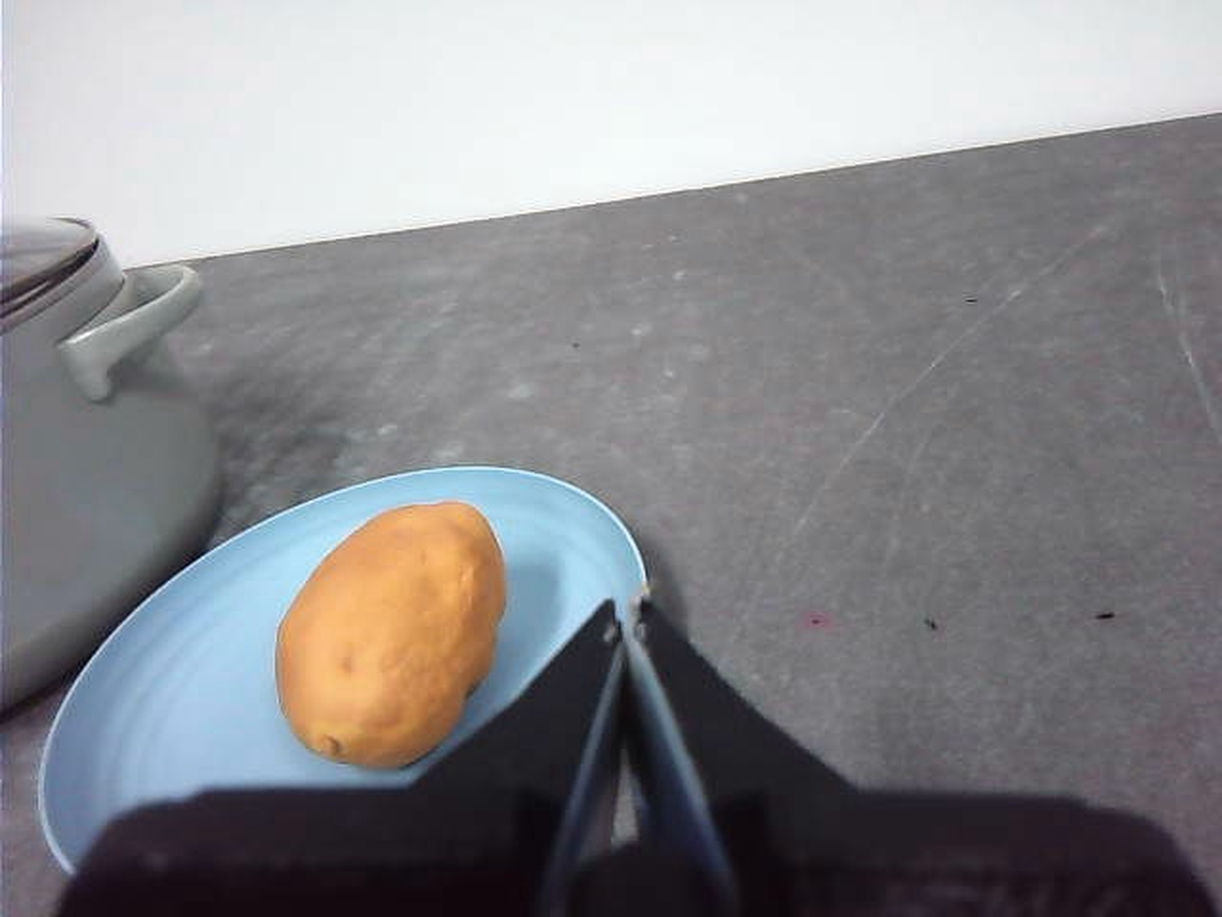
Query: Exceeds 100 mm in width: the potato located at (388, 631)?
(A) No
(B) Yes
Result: (A) No
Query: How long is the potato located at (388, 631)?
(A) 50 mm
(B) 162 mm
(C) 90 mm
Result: (C) 90 mm
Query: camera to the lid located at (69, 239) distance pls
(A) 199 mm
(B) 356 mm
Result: (B) 356 mm
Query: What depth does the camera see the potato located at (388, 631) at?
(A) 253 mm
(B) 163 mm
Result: (A) 253 mm
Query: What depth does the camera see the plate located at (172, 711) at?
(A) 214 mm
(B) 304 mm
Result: (B) 304 mm
